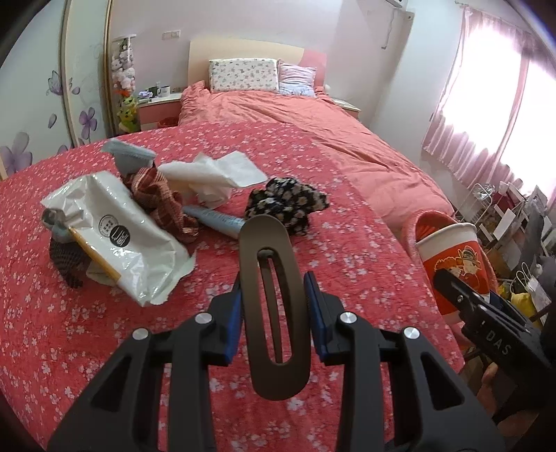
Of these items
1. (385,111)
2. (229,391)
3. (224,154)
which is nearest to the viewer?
(229,391)

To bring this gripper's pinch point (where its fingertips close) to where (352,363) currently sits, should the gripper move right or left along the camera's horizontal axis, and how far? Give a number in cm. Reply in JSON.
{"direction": "right", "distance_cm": 2.2}

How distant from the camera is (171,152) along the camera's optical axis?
309 mm

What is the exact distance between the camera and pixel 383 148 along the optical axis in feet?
4.011

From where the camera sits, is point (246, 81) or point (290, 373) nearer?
point (290, 373)

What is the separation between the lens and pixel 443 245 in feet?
0.446

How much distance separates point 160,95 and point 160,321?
207.8 centimetres

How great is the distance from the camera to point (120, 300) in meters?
0.141

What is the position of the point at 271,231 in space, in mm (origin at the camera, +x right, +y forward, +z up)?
(-3, 120, -2)

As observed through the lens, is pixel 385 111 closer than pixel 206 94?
No

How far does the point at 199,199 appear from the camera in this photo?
0.697 ft

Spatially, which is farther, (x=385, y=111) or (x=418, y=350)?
(x=385, y=111)

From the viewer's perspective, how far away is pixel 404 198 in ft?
2.649

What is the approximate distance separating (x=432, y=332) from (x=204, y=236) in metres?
0.266

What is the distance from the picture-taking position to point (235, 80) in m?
1.537

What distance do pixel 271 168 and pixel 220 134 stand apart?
15.2cm

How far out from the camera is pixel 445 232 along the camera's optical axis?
0.452 ft

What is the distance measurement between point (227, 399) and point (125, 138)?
1.539ft

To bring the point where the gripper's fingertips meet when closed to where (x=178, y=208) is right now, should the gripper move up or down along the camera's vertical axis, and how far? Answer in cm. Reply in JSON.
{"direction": "up", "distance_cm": 5.0}

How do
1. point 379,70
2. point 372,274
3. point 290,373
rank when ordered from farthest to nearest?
point 379,70 > point 372,274 > point 290,373

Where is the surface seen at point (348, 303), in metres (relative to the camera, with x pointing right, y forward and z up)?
(0.066, 0.182, -0.070)

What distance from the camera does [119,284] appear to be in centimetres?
11.0

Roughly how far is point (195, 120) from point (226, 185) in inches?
44.61

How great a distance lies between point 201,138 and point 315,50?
2.318 m

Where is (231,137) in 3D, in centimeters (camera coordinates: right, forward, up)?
(-8.7, 37.3, 17.1)

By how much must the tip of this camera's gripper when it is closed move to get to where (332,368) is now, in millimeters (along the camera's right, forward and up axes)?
(44, 7, -76)

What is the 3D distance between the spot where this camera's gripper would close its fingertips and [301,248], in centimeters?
9.3
